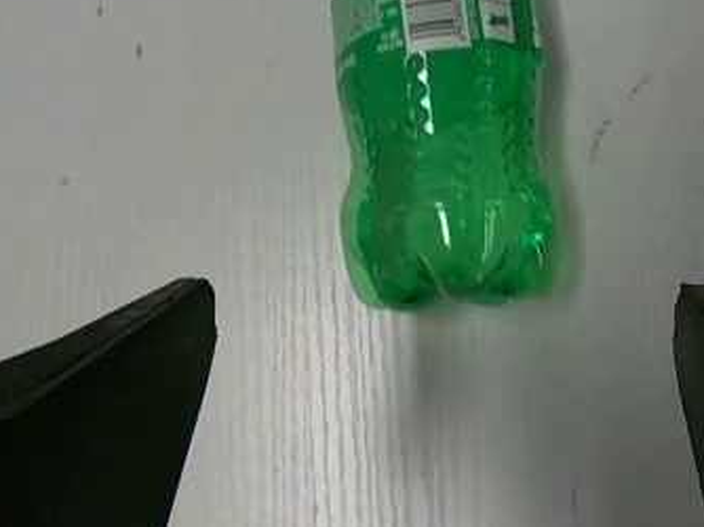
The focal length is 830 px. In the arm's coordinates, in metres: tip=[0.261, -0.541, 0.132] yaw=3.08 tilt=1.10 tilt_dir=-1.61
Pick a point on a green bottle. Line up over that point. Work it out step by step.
Green bottle: pixel (450, 207)
Where the gripper would land: (475, 340)
Error right in the picture ≈ -0.003 m
Error up in the picture ≈ 0.031 m
Picture right, in the arm's axes = (cos(yaw), sin(yaw)) = (cos(3.08), sin(3.08)) = (-0.998, 0.062)
Picture up, in the arm's axes = (-sin(yaw), cos(yaw)) = (-0.062, -0.998)
Move = error right · picture right + error up · picture up = -0.003 · (-0.998, 0.062) + 0.031 · (-0.062, -0.998) = (0.001, -0.031) m
New position = tip + move = (0.261, -0.541) + (0.001, -0.031) = (0.262, -0.572) m
Length of the move = √(0.001² + (-0.031)²) = 0.031 m
Lined up before moving (within 0.02 m)? 0.031 ≥ 0.02, so no
